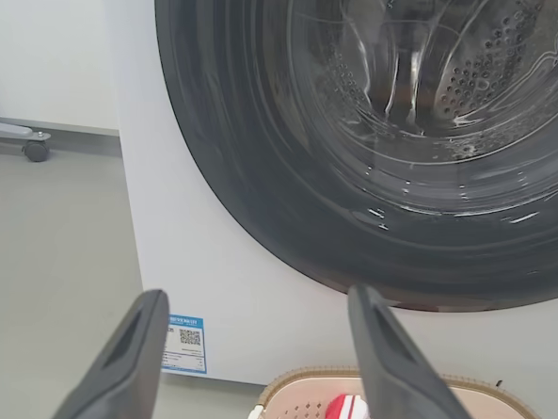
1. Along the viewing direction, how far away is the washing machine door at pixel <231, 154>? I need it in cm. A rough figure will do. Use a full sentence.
The washing machine door at pixel <231, 154> lies at roughly 38 cm from the camera.
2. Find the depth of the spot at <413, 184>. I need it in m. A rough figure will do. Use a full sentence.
The spot at <413, 184> appears at a camera distance of 0.42 m.
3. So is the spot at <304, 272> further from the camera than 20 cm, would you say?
Yes.
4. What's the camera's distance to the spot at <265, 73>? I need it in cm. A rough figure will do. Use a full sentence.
In camera coordinates, the spot at <265, 73> has a depth of 37 cm.
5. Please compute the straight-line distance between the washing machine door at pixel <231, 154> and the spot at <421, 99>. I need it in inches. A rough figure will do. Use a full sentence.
A string stretched from the washing machine door at pixel <231, 154> to the spot at <421, 99> would measure 7 in.
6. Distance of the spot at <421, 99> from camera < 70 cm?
Yes.
